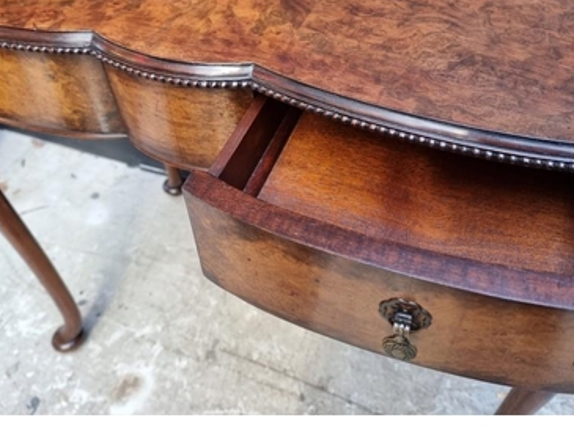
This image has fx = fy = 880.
The width of the metal hardware near [403, 326] is 0.049 m.
Relative to the camera, the metal hardware near [403, 326] sits at a depth of 0.707 m.
